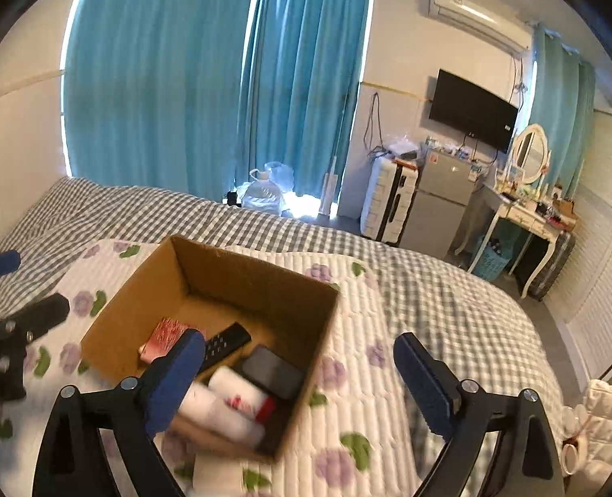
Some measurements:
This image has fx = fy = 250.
Find the distance between the spot at (354, 212) and the camera. Reply in plain English. Somewhere near 2.1m.
Given 0.097m, is the spot at (140, 335) nearer the camera than that? Return a boolean. false
Is the spot at (146, 287) in excess of 0.58m from the lens? Return a boolean. false
Distance of the spot at (453, 126) from the lens? Reply in plain English. About 1.4m.
